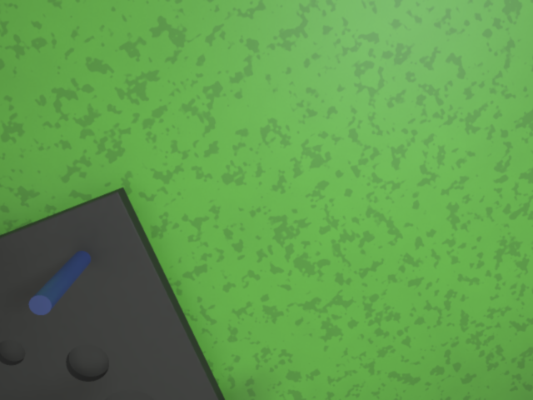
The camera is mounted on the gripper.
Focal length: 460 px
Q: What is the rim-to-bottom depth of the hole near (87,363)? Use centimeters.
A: 0.4
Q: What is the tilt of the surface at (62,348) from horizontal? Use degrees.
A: 0
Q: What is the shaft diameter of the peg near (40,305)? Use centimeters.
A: 0.7
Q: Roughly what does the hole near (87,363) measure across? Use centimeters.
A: 2.0
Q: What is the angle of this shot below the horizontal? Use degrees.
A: 76
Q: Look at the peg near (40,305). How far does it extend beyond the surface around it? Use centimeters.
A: 4.5
